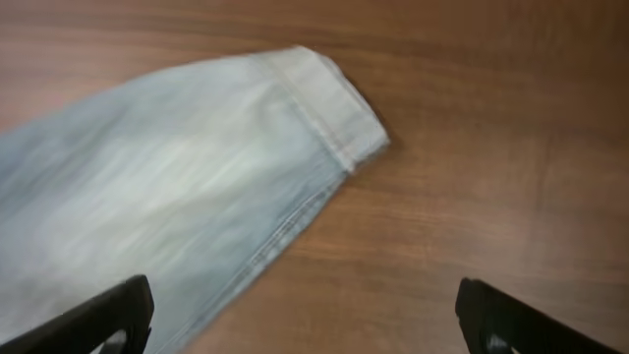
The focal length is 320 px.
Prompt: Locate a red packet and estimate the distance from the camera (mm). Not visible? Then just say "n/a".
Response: n/a

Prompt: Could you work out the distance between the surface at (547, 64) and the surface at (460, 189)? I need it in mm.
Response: 111 mm

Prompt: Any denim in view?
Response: Yes

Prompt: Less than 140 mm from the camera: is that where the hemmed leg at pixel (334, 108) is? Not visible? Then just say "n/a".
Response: No

